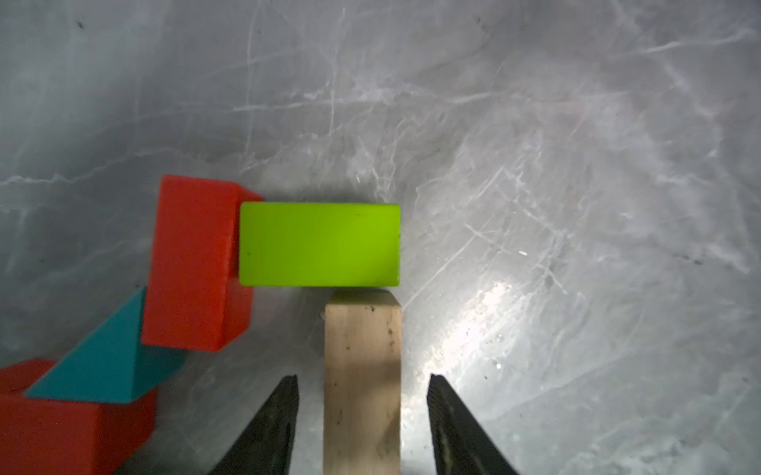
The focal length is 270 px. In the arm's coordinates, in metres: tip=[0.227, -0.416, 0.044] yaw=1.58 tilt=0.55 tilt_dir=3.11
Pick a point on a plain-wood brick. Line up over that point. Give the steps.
Plain-wood brick: pixel (362, 369)
Where the gripper would land: (372, 388)
Offset right in the image ≈ -0.004 m
Offset up in the image ≈ 0.008 m
Image right, in the arm's axes = (cos(yaw), sin(yaw)) = (cos(1.58), sin(1.58)) = (-0.009, 1.000)
Image up, in the arm's axes = (-sin(yaw), cos(yaw)) = (-1.000, -0.009)
Move = offset right × image right + offset up × image up = -0.004 × (-0.009, 1.000) + 0.008 × (-1.000, -0.009) = (-0.008, -0.004) m
Target = tip + move = (0.227, -0.416) + (-0.008, -0.004) = (0.219, -0.420) m
Length of the move = √((-0.008)² + (-0.004)²) = 0.009 m
Lined up to begin with (within 0.02 m)? 0.009 < 0.02, so yes
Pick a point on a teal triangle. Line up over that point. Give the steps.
Teal triangle: pixel (103, 369)
Where the gripper would land: (372, 388)
Offset right in the image ≈ -0.098 m
Offset up in the image ≈ 0.006 m
Image right, in the arm's axes = (cos(yaw), sin(yaw)) = (cos(1.58), sin(1.58)) = (-0.009, 1.000)
Image up, in the arm's axes = (-sin(yaw), cos(yaw)) = (-1.000, -0.009)
Move = offset right × image right + offset up × image up = -0.098 × (-0.009, 1.000) + 0.006 × (-1.000, -0.009) = (-0.005, -0.098) m
Target = tip + move = (0.227, -0.416) + (-0.005, -0.098) = (0.222, -0.514) m
Length of the move = √((-0.005)² + (-0.098)²) = 0.098 m
Lined up to begin with (within 0.02 m)? 0.098 ≥ 0.02, so no
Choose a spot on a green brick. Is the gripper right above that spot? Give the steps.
Green brick: pixel (319, 244)
Where the gripper would land: (372, 388)
Offset right in the image ≈ -0.020 m
Offset up in the image ≈ 0.048 m
Image right, in the arm's axes = (cos(yaw), sin(yaw)) = (cos(1.58), sin(1.58)) = (-0.009, 1.000)
Image up, in the arm's axes = (-sin(yaw), cos(yaw)) = (-1.000, -0.009)
Move = offset right × image right + offset up × image up = -0.020 × (-0.009, 1.000) + 0.048 × (-1.000, -0.009) = (-0.048, -0.020) m
Target = tip + move = (0.227, -0.416) + (-0.048, -0.020) = (0.179, -0.436) m
Length of the move = √((-0.048)² + (-0.020)²) = 0.052 m
Lined up (within 0.02 m)? 0.052 ≥ 0.02, so no
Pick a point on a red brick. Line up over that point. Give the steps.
Red brick: pixel (193, 263)
Where the gripper would land: (372, 388)
Offset right in the image ≈ -0.066 m
Offset up in the image ≈ 0.043 m
Image right, in the arm's axes = (cos(yaw), sin(yaw)) = (cos(1.58), sin(1.58)) = (-0.009, 1.000)
Image up, in the arm's axes = (-sin(yaw), cos(yaw)) = (-1.000, -0.009)
Move = offset right × image right + offset up × image up = -0.066 × (-0.009, 1.000) + 0.043 × (-1.000, -0.009) = (-0.042, -0.066) m
Target = tip + move = (0.227, -0.416) + (-0.042, -0.066) = (0.185, -0.482) m
Length of the move = √((-0.042)² + (-0.066)²) = 0.078 m
Lined up to begin with (within 0.02 m)? 0.078 ≥ 0.02, so no
